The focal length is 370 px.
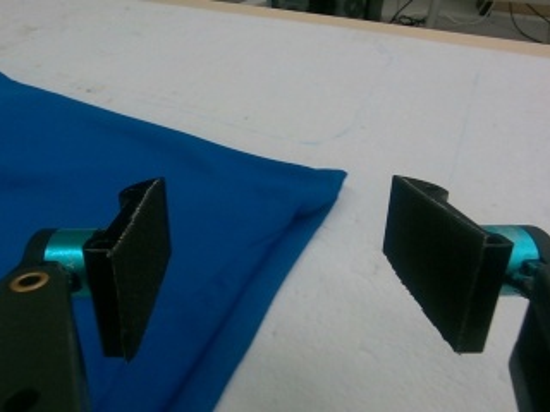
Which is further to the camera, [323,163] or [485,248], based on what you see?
[323,163]

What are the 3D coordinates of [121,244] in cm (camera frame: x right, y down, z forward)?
(-3.2, 0.8, 7.4)

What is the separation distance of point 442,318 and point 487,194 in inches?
6.58

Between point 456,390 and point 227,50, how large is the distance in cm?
33.6

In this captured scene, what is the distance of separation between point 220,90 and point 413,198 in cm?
25.4

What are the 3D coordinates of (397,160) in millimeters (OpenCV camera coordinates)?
(78, -29, 250)

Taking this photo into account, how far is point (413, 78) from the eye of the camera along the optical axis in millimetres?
324

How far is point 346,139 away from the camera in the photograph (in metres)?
0.27

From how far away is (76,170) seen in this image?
0.24 metres

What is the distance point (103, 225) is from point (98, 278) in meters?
0.15

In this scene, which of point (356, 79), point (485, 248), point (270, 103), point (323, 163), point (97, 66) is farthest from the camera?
point (97, 66)

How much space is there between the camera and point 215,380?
0.15 metres

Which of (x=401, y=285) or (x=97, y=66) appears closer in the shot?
(x=401, y=285)

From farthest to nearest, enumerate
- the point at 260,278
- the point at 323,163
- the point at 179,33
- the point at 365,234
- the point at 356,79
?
the point at 179,33 > the point at 356,79 > the point at 323,163 > the point at 365,234 > the point at 260,278

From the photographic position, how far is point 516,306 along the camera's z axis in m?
0.18

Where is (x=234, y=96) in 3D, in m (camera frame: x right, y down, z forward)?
(-0.034, -0.091, 0.309)

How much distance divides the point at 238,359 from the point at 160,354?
33 mm

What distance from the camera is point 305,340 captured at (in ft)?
0.55

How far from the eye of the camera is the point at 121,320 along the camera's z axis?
7.4cm

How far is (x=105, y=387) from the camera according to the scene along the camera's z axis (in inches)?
5.76

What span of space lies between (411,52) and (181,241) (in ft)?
0.94

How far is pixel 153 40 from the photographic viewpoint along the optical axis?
1.294 feet

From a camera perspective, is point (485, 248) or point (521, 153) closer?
point (485, 248)
